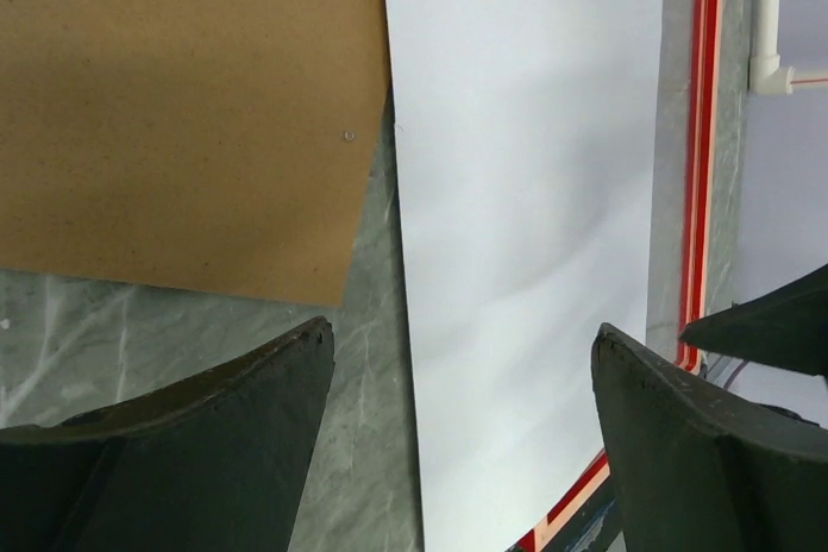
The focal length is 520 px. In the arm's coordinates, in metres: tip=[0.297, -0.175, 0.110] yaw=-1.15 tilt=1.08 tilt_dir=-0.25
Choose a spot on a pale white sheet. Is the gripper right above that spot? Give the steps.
Pale white sheet: at (527, 57)
Where the gripper would land: (289, 291)
Error right in the picture: about 0.157 m
Error up in the picture: about 0.126 m
Picture right, in the arm's axes = (cos(yaw), sin(yaw)) = (cos(-1.15), sin(-1.15)) = (0.408, -0.913)
Picture up, in the arm's axes = (-sin(yaw), cos(yaw)) = (0.913, 0.408)
Move = error right * picture right + error up * picture up = 0.157 * (0.408, -0.913) + 0.126 * (0.913, 0.408) = (0.179, -0.092) m
Goal = tip + move = (0.297, -0.175) + (0.179, -0.092) = (0.476, -0.267) m
Length of the move = sqrt(0.179^2 + (-0.092)^2) = 0.201 m
Lined up (within 0.02 m)? 0.201 >= 0.02, so no
